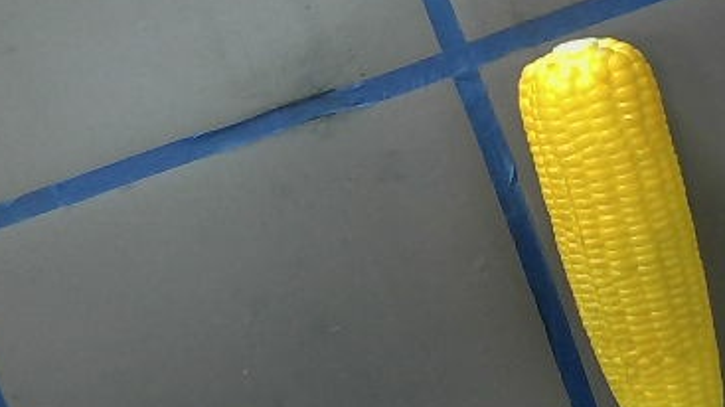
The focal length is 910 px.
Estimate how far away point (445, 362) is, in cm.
37.8
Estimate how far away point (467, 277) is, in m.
0.37
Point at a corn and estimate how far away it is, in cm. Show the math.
Location: (607, 164)
Endpoints: (571, 287), (697, 254)
Size in pixels = sqrt((697 - 571)^2 + (287 - 254)^2) = 130 px
Actual size ≈ 4.7 cm
Distance = focal length * actual size / size in pixels = 910 * 4.7 / 130 = 32.9 cm
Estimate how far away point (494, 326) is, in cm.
37.5
